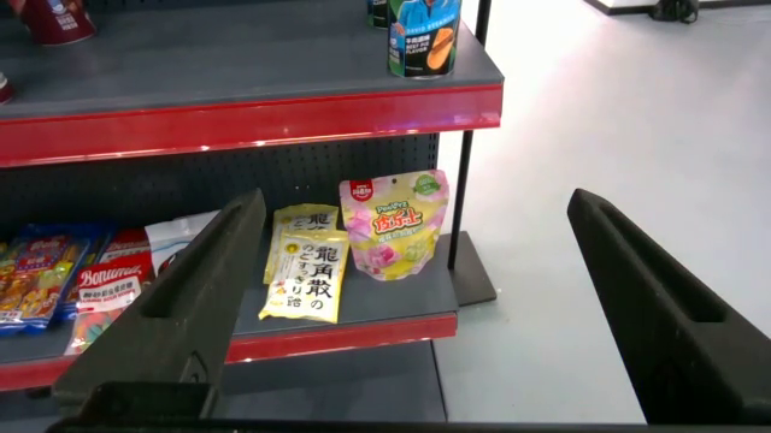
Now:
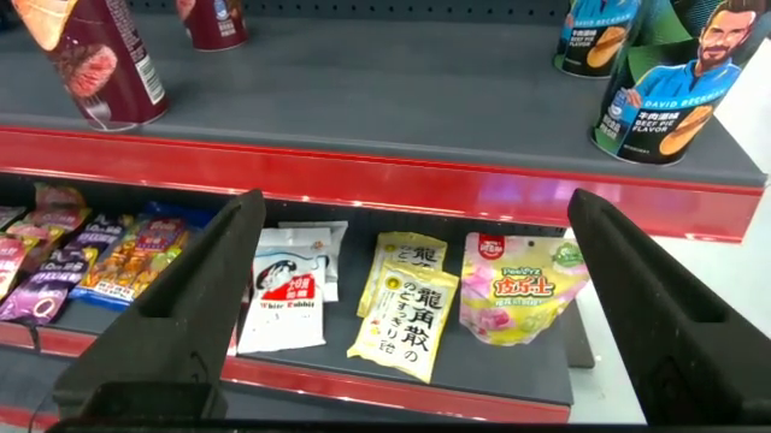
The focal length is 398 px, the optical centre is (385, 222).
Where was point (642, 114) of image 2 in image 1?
[408, 40]
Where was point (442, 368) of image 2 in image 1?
[346, 308]
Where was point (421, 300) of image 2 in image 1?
[319, 257]
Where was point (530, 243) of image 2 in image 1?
[393, 181]
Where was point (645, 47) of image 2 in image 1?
out of view
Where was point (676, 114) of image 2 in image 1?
[428, 36]
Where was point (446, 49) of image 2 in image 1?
[282, 22]
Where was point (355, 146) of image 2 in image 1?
[199, 98]
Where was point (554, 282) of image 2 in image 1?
[420, 210]
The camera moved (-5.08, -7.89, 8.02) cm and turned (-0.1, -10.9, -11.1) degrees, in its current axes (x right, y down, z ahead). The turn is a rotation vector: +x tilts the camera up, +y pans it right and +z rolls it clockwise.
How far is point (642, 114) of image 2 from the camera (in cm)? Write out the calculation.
In image 1: (408, 40)
Lens distortion: small
With the camera's turn undone = (408, 40) rotated by (0.1, 10.9, 11.1) degrees = (522, 48)
Disparity in x = 522 − 642 = -120 px
Pixels from centre = 522 − 385 = 137 px
Depth = (focal length × move right − pixels from centre × move ahead) ÷ disparity = (398 × (-5.08) − 137 × 8.02) ÷ (-120) = (-2021.84 − 1098.74) ÷ (-120) = -3120.58 ÷ (-120) = 26.0 cm
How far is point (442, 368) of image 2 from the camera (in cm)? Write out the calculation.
In image 1: (346, 308)
Lens distortion: small
With the camera's turn undone = (346, 308) rotated by (0.1, 10.9, 11.1) degrees = (406, 305)
Disparity in y = 305 − 368 = -63 px
Pixels from centre = 305 − 222 = 83 px
Depth = (focal length × move down − pixels from centre × move ahead) ÷ disparity = (398 × (-7.89) − 83 × 8.02) ÷ (-63) = (-3140.22 − 665.66) ÷ (-63) = -3805.88 ÷ (-63) = 60.4 cm
